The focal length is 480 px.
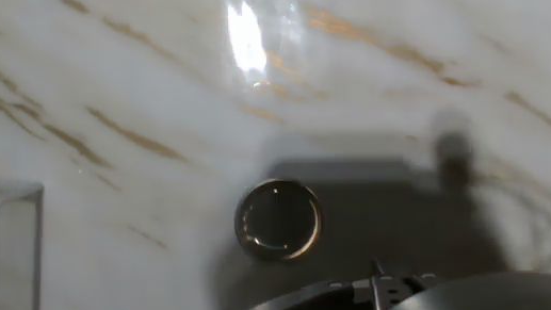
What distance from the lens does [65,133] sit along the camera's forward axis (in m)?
0.333

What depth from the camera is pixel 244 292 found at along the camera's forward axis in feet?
1.129

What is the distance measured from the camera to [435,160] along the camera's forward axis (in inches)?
13.21

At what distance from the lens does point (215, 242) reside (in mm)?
340

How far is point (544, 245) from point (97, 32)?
1.134 feet

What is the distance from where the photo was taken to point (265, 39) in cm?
32.8

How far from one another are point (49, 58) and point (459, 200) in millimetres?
296

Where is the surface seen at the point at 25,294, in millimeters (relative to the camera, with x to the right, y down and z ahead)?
(-172, 96, 344)

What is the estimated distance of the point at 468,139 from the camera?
1.096 feet

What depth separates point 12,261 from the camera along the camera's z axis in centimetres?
34.1

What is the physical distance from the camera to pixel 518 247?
0.342 m

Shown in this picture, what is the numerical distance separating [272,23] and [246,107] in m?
0.058

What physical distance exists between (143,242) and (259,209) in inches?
3.27

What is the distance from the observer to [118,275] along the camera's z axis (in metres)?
0.343

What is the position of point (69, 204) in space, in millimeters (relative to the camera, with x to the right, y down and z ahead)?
(-139, 33, 338)

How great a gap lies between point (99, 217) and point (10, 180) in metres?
0.063

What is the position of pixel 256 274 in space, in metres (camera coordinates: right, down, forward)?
(-0.013, 0.085, 0.343)

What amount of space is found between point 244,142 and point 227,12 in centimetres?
8.7
